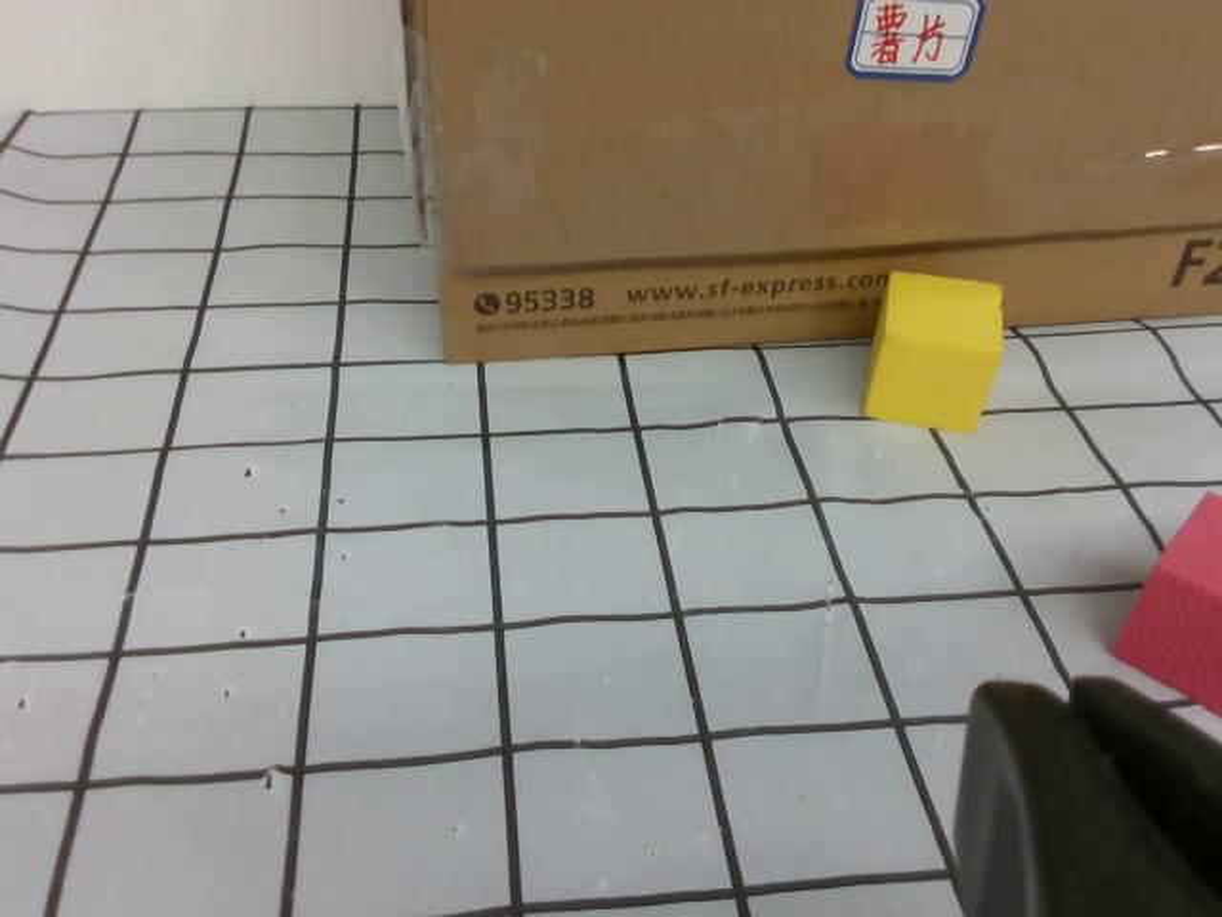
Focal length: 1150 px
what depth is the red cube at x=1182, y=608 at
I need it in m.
0.284 meters
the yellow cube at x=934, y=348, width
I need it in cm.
3.8 centimeters
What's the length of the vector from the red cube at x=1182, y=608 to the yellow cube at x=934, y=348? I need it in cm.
10.8 centimeters
